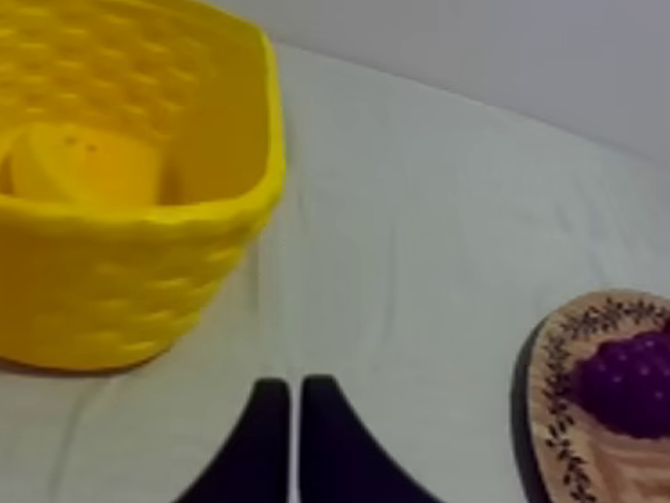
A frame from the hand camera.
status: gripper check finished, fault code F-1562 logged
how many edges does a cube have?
a cube has 12 edges.

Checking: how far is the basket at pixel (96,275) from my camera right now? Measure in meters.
0.260 m

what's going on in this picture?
a gripper's dark fingers point at a pale, cloth-like surface with a yellow basket on the left and something purple and bumpy on a patterned plate or board at the right.

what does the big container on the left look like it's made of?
plastic, by the look of it

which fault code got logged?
F-1562

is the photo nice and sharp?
no, it's rather blurry

